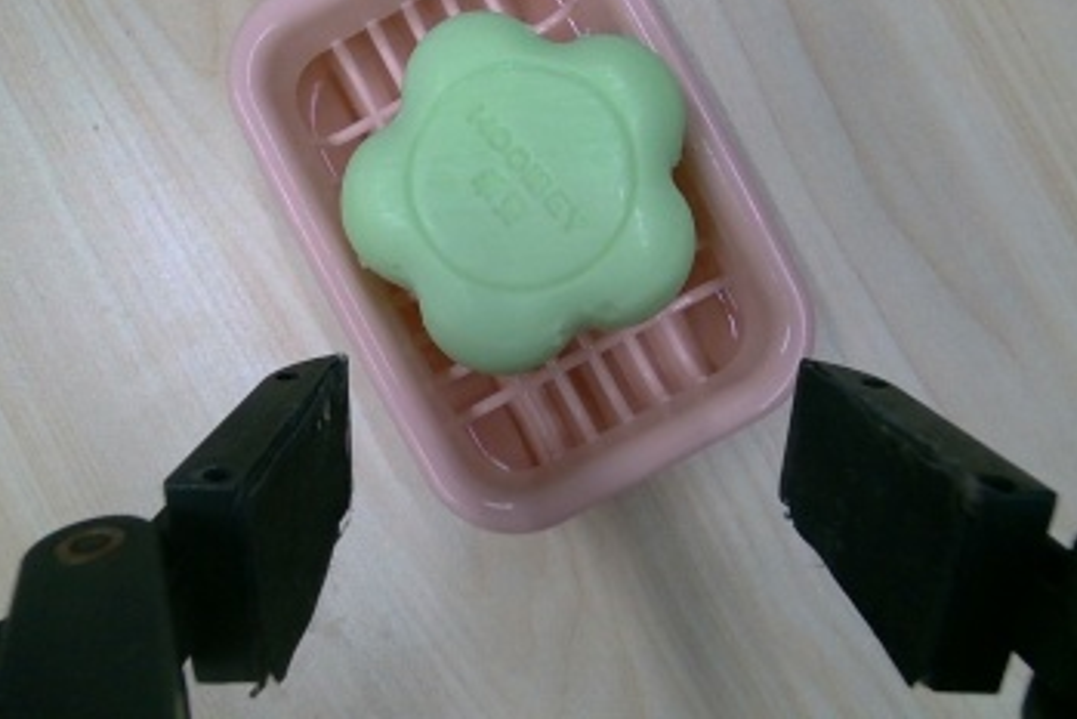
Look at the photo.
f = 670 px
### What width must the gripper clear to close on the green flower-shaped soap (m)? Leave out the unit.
0.058

